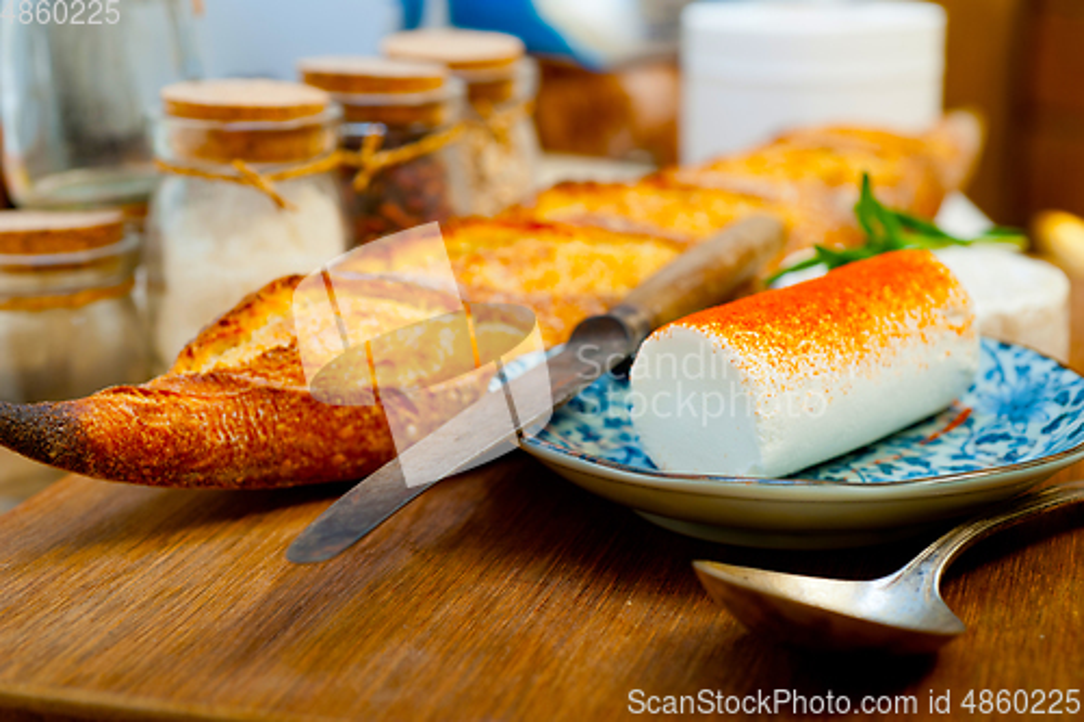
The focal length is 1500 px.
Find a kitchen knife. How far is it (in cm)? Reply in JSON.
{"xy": [564, 380], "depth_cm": 47.0}
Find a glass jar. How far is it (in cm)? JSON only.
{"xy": [237, 198], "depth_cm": 53.9}
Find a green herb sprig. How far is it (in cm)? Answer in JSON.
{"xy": [894, 235], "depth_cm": 56.9}
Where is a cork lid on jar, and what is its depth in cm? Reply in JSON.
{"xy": [248, 120], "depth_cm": 52.5}
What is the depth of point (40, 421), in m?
0.437
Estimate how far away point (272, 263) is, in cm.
54.3
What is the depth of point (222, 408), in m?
0.467
